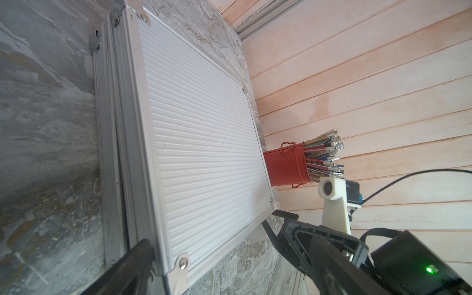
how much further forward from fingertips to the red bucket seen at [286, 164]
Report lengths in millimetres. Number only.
266
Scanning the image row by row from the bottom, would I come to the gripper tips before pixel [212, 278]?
no
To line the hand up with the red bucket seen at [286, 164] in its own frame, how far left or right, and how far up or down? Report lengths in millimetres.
125 to the right; 110 down
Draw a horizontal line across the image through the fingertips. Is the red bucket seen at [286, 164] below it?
no
